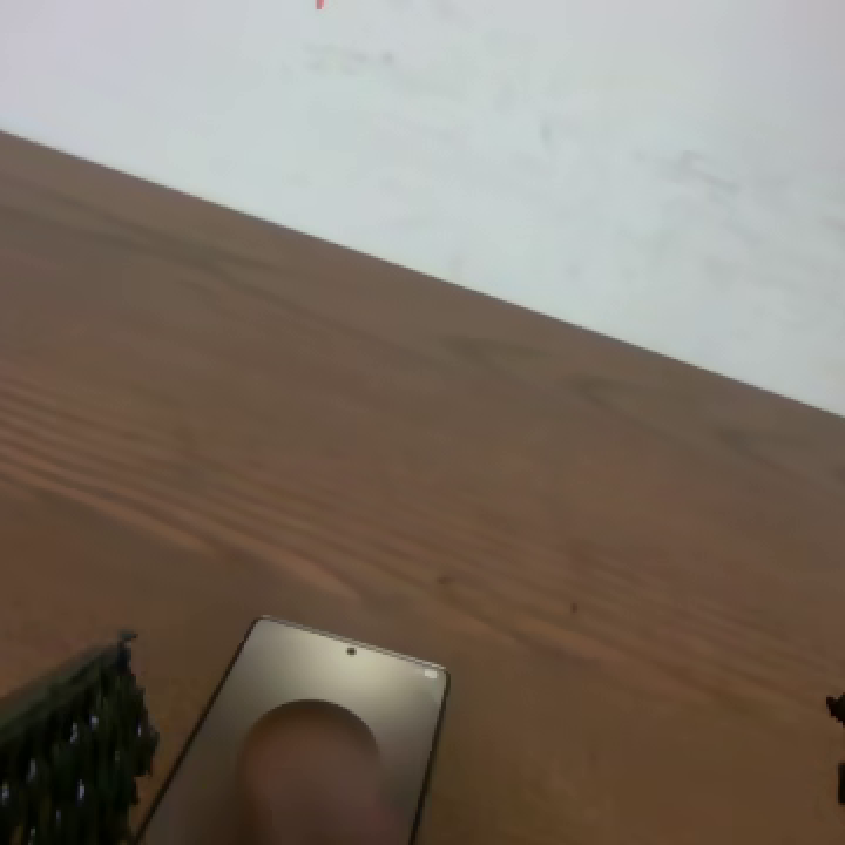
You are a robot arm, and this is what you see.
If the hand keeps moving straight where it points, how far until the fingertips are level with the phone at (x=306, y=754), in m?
Roughly 0.102 metres.
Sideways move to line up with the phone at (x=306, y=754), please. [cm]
6.6 centimetres to the left.
